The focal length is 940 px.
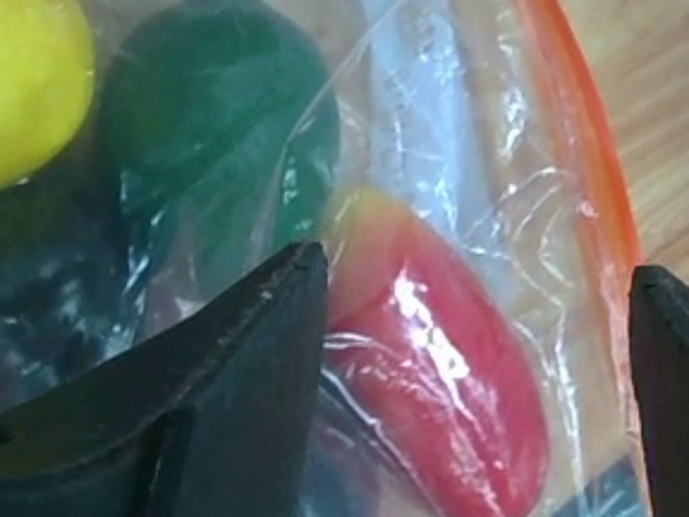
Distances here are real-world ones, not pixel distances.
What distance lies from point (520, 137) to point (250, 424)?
11.31 inches

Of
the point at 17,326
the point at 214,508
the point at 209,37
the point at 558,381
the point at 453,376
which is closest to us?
the point at 214,508

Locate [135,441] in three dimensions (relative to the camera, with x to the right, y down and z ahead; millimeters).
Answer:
(-16, 14, 78)

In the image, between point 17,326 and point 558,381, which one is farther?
point 558,381

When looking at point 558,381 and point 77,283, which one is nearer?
point 77,283

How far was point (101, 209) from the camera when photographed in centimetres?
23.9

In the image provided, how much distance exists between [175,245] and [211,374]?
150 mm

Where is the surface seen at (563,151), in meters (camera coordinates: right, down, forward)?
(0.092, -0.045, 0.383)

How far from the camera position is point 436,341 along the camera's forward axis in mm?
279

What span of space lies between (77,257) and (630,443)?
26.4 centimetres

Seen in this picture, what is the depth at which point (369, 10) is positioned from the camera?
0.335 m

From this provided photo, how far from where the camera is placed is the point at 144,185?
24.1 centimetres

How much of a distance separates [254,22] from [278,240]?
0.061 m

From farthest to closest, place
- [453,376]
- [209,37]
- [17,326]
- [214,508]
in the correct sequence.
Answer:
[453,376] → [209,37] → [17,326] → [214,508]

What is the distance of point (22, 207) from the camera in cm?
23.2

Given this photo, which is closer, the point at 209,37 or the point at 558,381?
the point at 209,37

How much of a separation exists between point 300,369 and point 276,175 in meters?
0.128

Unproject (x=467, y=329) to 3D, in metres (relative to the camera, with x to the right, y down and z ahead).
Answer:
(0.038, 0.021, 0.285)

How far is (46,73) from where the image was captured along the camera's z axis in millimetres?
221

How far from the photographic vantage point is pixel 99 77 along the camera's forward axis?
0.245 meters

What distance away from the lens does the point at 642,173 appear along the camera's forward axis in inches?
16.17

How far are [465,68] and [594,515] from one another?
193mm

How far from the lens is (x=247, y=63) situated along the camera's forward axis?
0.254 m
